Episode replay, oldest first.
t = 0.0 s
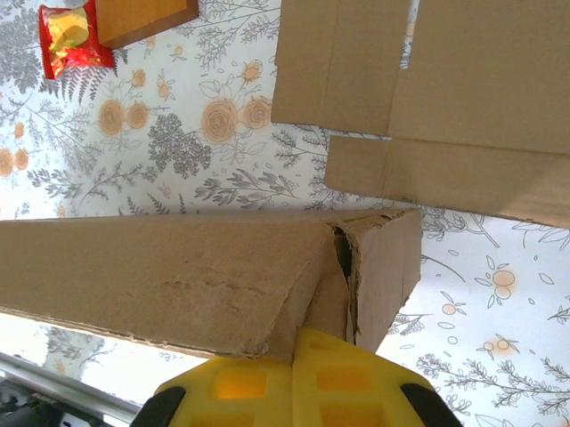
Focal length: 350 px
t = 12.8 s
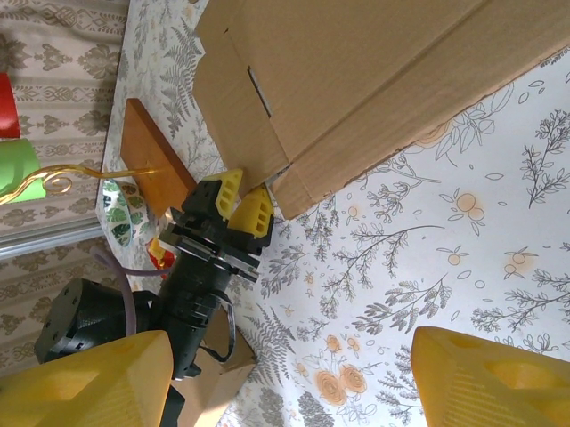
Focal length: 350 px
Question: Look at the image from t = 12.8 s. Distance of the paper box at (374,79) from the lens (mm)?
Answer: It's roughly 257 mm from the lens.

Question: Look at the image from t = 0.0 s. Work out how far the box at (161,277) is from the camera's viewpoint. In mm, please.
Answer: 100 mm from the camera.

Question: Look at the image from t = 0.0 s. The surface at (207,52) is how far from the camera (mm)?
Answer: About 331 mm.

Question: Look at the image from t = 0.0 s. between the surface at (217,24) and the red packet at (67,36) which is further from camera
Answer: My answer is the red packet at (67,36).

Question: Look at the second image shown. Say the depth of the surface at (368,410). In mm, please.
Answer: Its depth is about 339 mm.

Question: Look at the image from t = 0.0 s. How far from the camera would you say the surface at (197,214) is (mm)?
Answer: I'd say 342 mm.

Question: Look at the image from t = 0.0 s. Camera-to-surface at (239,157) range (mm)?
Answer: 320 mm, roughly.

